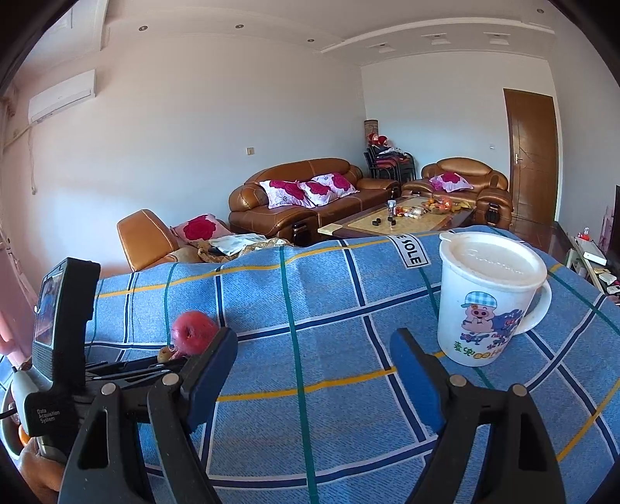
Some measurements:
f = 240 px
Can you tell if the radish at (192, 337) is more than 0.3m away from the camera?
No.

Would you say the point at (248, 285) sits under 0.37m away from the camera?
Yes.

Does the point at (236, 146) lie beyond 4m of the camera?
No.

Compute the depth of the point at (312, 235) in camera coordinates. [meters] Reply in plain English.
2.15m or so.

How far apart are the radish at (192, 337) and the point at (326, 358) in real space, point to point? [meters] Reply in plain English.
About 0.13m, straight-line.

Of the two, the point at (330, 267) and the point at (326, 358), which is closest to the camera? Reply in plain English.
The point at (326, 358) is nearer the lens.

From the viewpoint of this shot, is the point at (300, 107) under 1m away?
No.

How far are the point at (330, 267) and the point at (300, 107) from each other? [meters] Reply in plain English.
Best guess: 3.41m.

